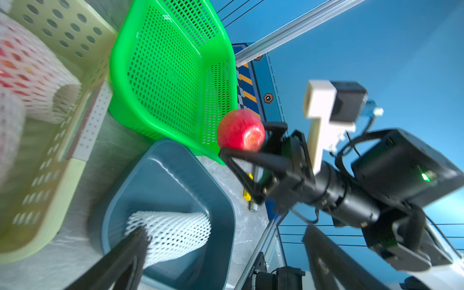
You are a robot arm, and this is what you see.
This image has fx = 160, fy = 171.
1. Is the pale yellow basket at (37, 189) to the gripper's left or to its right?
Left
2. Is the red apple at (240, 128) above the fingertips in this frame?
Yes
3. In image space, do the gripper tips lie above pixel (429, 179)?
No
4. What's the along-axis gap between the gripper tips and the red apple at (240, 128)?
116 mm
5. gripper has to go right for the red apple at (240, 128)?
Yes
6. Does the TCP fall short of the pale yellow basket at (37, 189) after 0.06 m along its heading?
No
